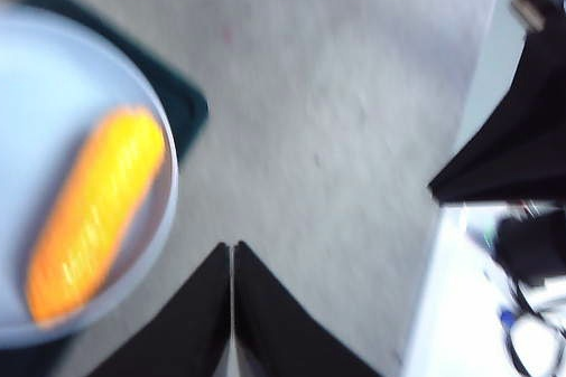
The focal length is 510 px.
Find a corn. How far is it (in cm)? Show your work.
Location: (95, 211)
Opposite edges: (38, 325), (146, 109)
Apparent size = sqrt((146 - 38)^2 + (325 - 109)^2) = 241 px
Actual size ≈ 14.6 cm
Distance from the camera = focal length * actual size / apparent size = 510 * 14.6 / 241 = 30.9 cm
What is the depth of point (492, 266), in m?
0.473
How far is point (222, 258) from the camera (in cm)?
11.0
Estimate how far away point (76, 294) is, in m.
0.295
